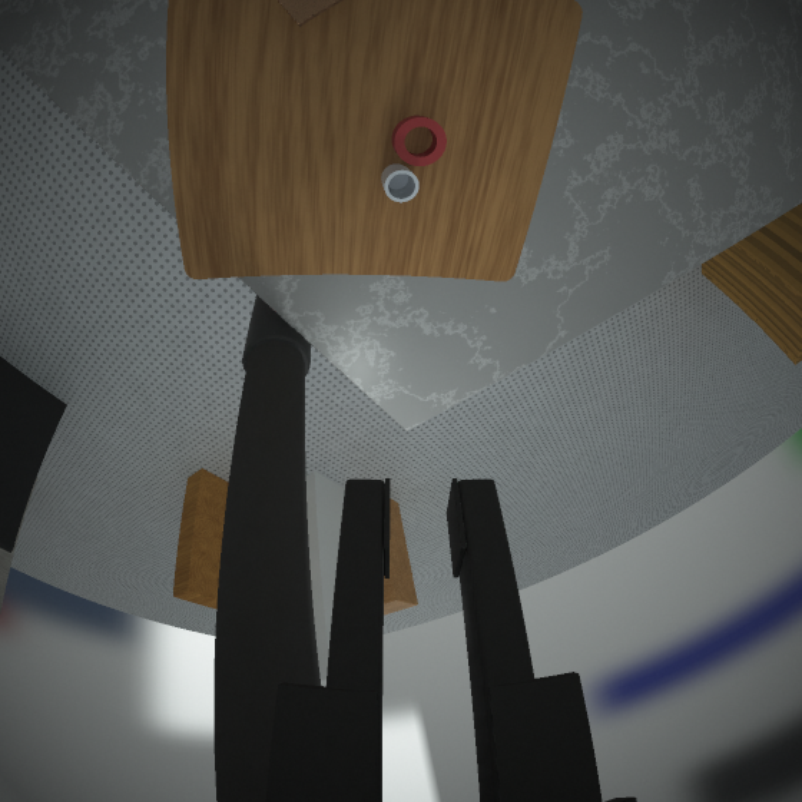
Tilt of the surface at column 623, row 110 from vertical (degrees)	90
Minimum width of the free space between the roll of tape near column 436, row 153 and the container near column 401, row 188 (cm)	0.5
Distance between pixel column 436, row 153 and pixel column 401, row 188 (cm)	5.4
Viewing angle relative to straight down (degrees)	47
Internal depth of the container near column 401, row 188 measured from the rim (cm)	3.2
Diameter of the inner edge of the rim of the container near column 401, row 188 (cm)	2.6
